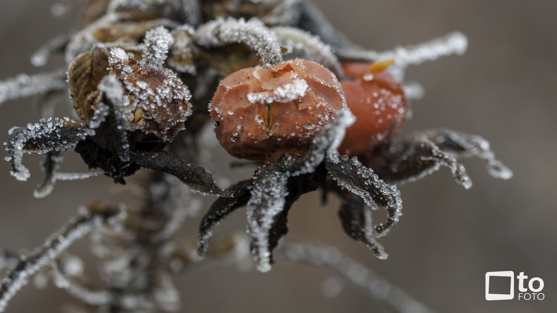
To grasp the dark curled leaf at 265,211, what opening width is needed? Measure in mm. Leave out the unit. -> 5
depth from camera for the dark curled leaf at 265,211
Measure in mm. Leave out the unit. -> 75
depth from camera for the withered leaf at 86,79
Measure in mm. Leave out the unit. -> 89
